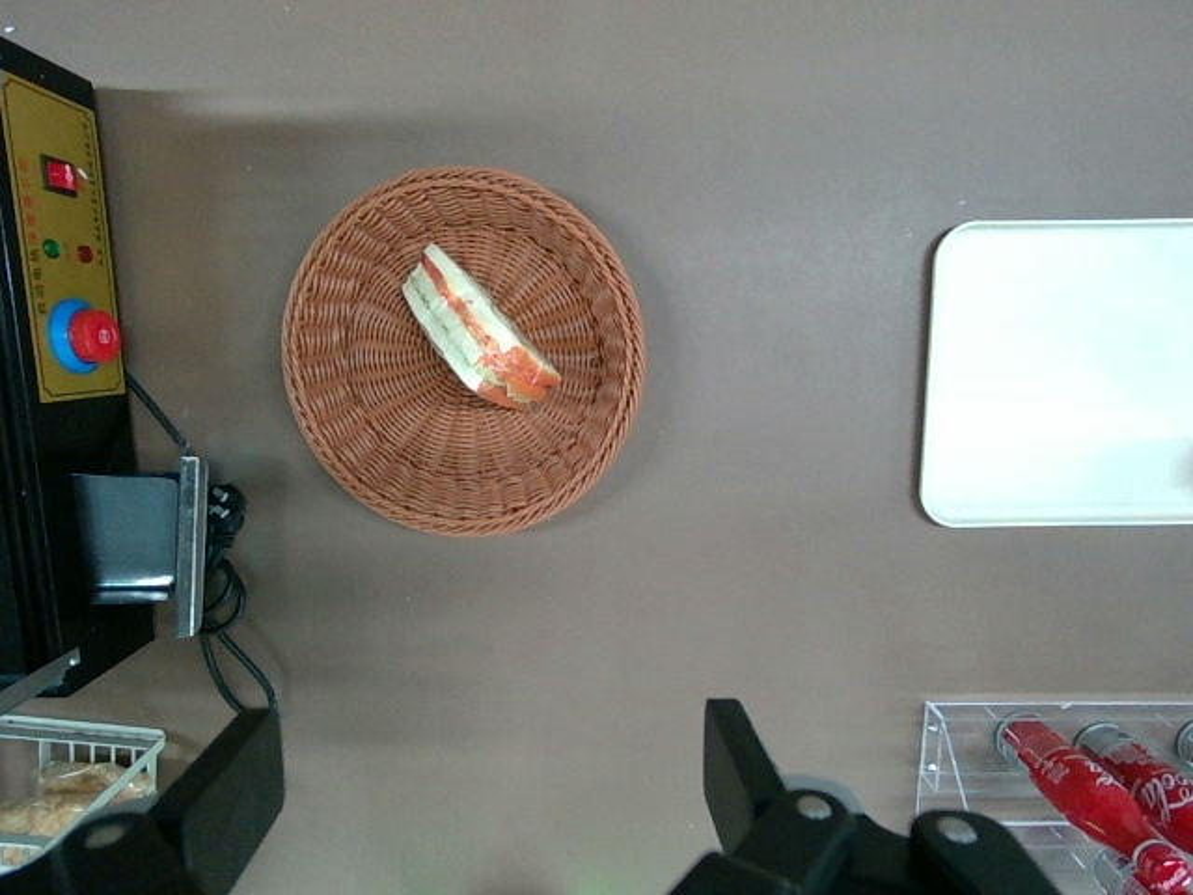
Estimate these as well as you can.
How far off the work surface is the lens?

approx. 63.7 cm

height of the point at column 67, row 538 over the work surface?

approx. 10.1 cm

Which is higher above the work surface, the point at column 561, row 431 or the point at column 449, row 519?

the point at column 449, row 519

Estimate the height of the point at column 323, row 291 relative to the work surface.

approx. 3.8 cm

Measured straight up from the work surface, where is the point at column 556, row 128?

approx. 0.0 cm

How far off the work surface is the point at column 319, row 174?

approx. 0.0 cm

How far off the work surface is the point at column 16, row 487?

approx. 14.0 cm

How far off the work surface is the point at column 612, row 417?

approx. 4.9 cm

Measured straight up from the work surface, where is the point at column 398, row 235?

approx. 2.3 cm

